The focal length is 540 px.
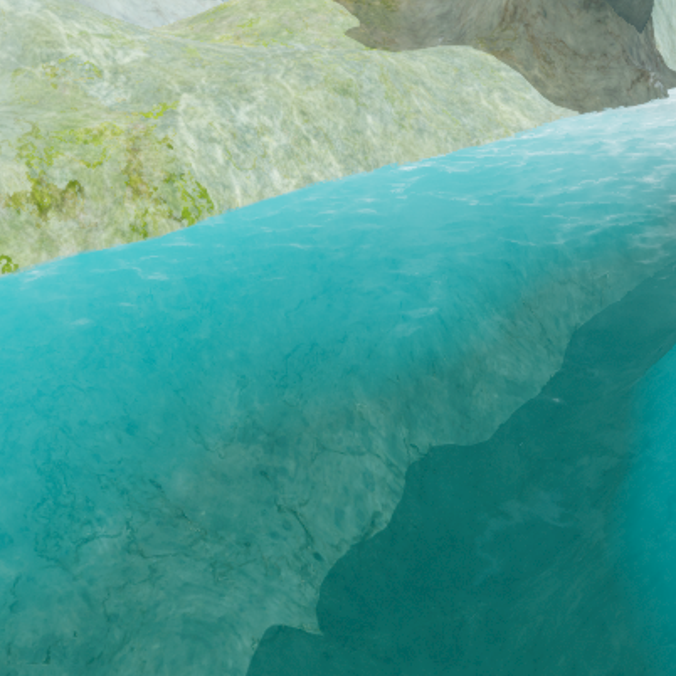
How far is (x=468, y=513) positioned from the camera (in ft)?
50.7

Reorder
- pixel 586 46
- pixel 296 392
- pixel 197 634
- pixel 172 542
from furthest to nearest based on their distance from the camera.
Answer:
pixel 586 46, pixel 296 392, pixel 172 542, pixel 197 634

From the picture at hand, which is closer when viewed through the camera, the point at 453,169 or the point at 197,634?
the point at 197,634

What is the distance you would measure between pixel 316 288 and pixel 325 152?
6092 mm

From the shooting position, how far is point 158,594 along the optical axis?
11.6 metres

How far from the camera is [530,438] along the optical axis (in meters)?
15.5

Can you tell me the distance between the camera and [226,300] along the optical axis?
16.1 m

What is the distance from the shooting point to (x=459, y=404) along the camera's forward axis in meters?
16.2

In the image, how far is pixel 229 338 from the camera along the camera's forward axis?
50.8ft

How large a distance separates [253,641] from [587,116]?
2579cm

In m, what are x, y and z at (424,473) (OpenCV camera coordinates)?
(2.61, 3.97, 15.78)

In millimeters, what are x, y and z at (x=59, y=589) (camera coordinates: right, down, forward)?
(-5360, 4902, 11412)

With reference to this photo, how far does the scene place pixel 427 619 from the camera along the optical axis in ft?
43.1

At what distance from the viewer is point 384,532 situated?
48.7ft

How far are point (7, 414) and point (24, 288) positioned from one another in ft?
12.3

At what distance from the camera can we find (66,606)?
11263mm

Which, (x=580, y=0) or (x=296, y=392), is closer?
(x=296, y=392)

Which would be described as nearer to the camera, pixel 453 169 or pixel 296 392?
pixel 296 392

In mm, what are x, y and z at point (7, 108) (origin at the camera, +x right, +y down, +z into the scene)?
(-10294, -7281, 18079)

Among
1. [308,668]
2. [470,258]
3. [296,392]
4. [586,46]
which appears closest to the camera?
[308,668]

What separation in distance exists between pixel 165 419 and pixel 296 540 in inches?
177

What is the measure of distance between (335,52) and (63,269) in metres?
14.2

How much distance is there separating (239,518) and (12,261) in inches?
357
